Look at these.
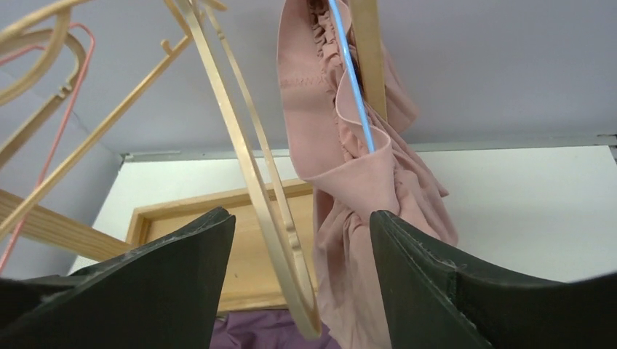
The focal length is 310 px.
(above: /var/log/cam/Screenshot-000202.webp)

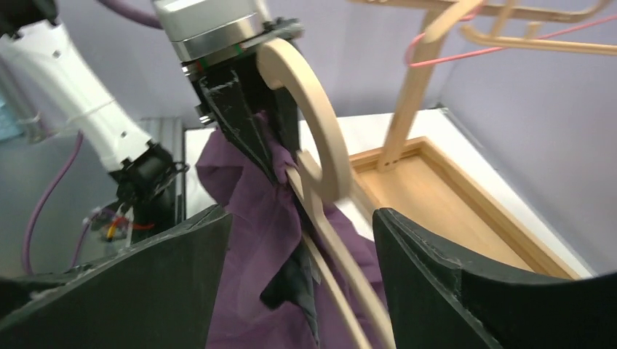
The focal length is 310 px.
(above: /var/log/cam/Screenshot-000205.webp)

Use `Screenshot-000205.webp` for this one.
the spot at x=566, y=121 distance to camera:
24.2 inches
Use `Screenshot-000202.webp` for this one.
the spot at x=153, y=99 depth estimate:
26.8 inches
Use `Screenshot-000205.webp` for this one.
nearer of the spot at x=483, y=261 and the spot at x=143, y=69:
The spot at x=483, y=261
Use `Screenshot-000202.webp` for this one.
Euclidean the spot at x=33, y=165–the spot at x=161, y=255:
32.8 inches
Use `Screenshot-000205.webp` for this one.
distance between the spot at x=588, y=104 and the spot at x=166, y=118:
34.7 inches
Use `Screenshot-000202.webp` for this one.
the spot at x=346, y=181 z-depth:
7.0 inches
